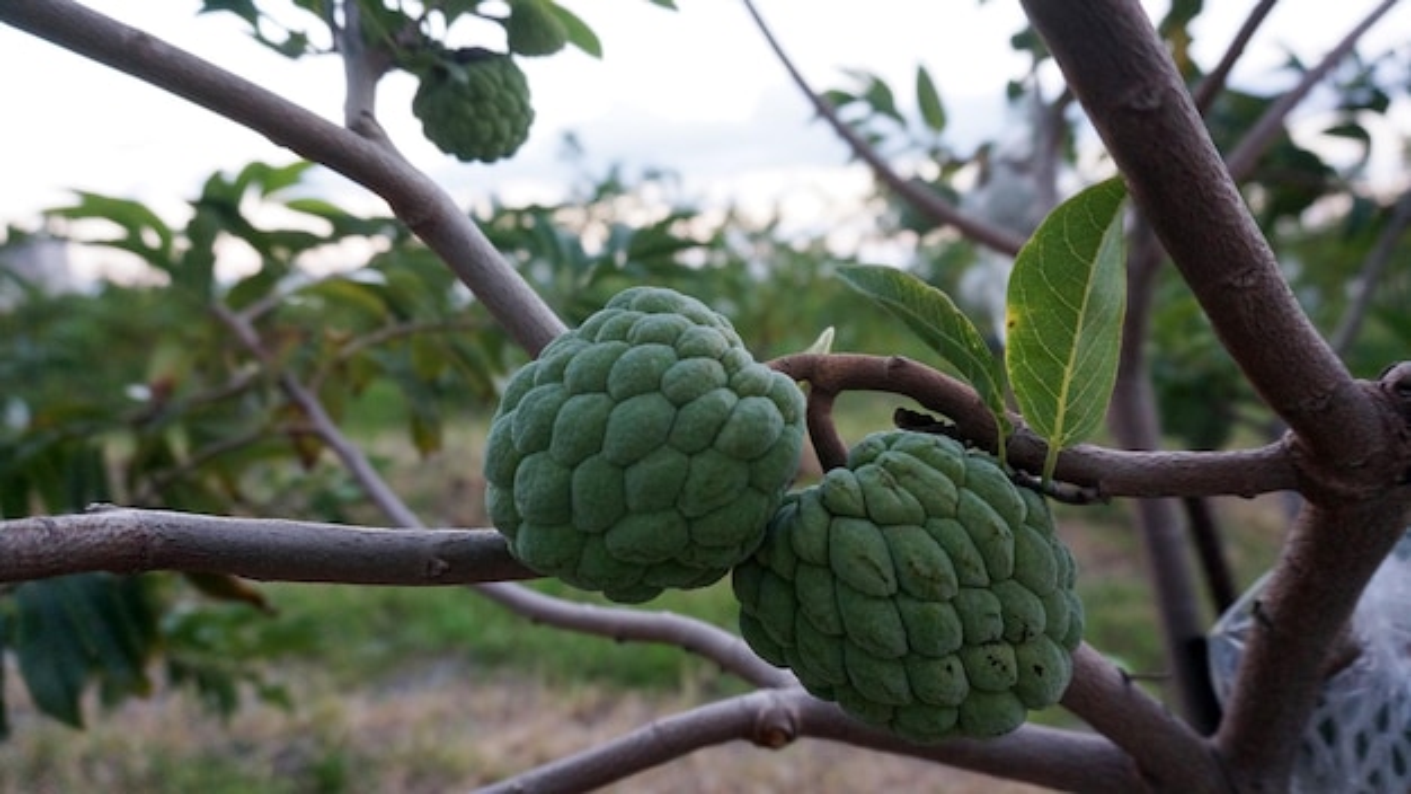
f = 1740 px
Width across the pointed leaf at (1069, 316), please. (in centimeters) around 2.9 centimeters
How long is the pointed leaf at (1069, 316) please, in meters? around 0.073 meters
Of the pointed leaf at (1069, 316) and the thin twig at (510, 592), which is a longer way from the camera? the thin twig
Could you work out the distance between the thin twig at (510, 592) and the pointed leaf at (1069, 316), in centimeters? around 37.4 centimeters
